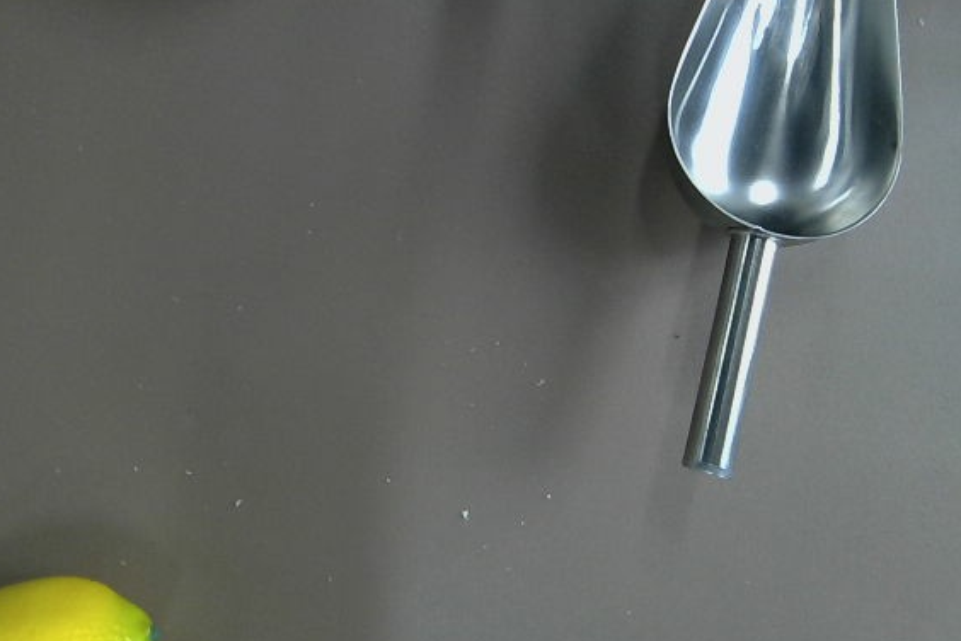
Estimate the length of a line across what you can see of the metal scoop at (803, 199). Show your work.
Real size: about 7.7 cm
Endpoints: (694, 199), (885, 199)
Apparent size = 885 - 694 = 191 px
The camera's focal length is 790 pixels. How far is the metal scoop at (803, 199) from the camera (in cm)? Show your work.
Distance = focal length * real size / apparent size = 790 * 7.7 / 191 = 31.8 cm
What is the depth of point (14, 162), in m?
0.338
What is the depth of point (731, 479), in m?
0.348
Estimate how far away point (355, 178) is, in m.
0.345
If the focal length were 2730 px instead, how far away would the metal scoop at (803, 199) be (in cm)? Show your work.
Distance = focal length * real size / apparent size = 2730 * 7.7 / 191 = 110.1 cm
